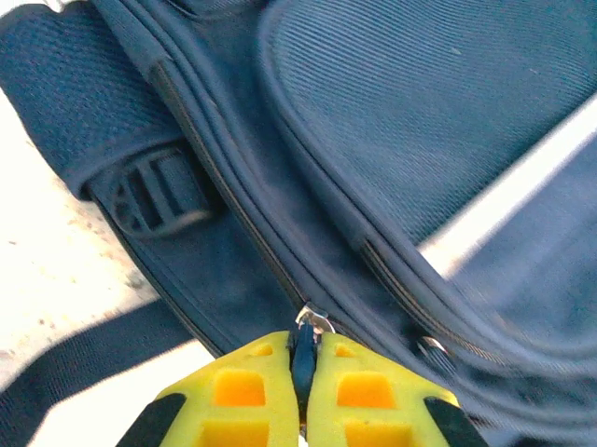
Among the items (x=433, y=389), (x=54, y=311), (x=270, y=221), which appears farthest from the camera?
(x=54, y=311)

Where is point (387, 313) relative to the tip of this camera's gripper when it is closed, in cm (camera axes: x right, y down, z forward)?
(2.8, -0.4, 2.7)

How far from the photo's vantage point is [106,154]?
13.2cm

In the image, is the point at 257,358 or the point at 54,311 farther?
the point at 54,311

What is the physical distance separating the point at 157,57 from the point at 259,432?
4.43 inches

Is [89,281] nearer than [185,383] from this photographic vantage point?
No

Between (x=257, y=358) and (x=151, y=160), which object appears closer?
(x=257, y=358)

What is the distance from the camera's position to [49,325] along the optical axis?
15.4cm

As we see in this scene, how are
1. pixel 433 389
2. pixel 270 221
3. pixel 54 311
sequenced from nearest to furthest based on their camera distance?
pixel 433 389 → pixel 270 221 → pixel 54 311

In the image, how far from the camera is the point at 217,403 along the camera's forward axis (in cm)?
6.3

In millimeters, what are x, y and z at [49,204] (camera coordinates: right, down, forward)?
(-116, -9, 167)

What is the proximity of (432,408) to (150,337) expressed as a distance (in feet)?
0.445

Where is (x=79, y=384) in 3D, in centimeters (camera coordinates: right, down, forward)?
(-9.1, 6.7, 14.9)

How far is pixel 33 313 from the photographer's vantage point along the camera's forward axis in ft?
0.504

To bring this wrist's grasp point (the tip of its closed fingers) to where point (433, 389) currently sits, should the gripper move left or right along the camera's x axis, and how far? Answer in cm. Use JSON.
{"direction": "right", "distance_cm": 2.3}

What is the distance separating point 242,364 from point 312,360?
15 mm

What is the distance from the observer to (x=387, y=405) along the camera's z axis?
2.51 inches

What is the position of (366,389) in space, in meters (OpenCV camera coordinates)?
(0.013, 0.032, 0.070)

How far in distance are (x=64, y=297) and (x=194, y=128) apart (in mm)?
104

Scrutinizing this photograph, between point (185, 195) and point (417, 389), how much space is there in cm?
10.1

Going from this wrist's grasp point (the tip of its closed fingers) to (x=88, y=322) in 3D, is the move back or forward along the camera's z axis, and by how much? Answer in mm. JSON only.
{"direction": "forward", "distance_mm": 66}

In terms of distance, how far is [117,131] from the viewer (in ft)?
0.439

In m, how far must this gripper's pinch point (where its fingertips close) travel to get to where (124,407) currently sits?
0.108

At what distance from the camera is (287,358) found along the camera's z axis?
0.078 m

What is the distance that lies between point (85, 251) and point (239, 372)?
0.130 meters

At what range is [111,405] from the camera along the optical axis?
0.154 meters

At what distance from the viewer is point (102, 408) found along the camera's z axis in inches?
6.00
